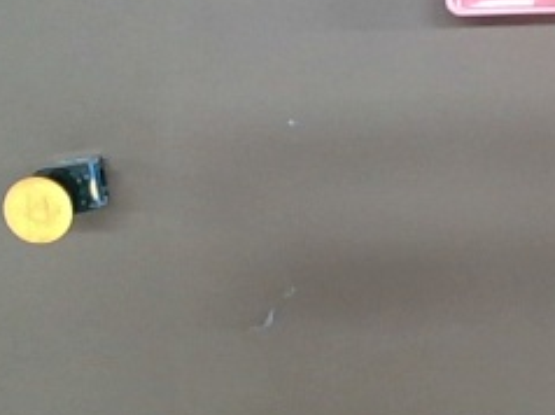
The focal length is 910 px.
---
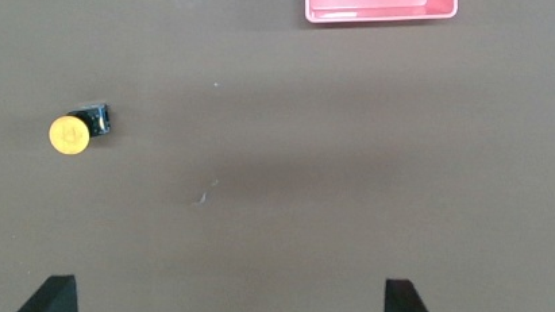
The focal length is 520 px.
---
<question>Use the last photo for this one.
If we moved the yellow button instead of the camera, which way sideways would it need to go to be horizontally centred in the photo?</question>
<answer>right</answer>
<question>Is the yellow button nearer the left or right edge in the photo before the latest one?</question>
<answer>left</answer>
